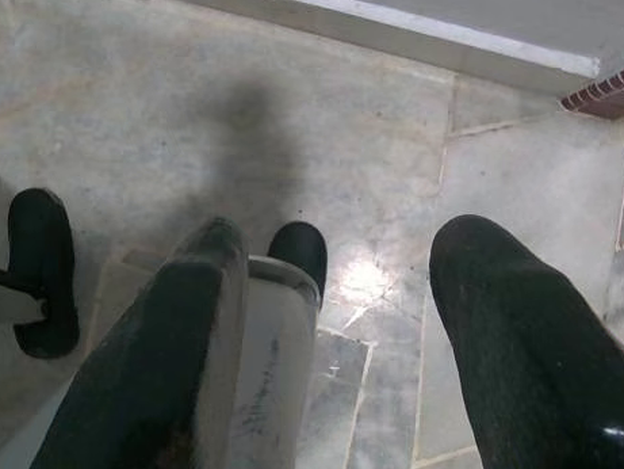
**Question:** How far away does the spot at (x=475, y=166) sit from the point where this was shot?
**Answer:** Its depth is about 65.0 centimetres.

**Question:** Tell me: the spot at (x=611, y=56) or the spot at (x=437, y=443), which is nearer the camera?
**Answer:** Looks like the spot at (x=611, y=56).

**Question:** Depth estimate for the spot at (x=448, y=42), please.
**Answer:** 57.0 centimetres from the camera.

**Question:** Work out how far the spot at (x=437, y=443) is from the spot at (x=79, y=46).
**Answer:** Around 63.1 centimetres.

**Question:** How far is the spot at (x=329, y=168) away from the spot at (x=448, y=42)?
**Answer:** Around 19.0 centimetres, point to point.

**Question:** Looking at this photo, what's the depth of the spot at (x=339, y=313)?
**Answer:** Roughly 64.7 centimetres from the viewpoint.

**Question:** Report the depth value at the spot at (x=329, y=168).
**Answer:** Approximately 64.6 centimetres.

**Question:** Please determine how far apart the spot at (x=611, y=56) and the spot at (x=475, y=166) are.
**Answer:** Best guess: 17.8 centimetres.

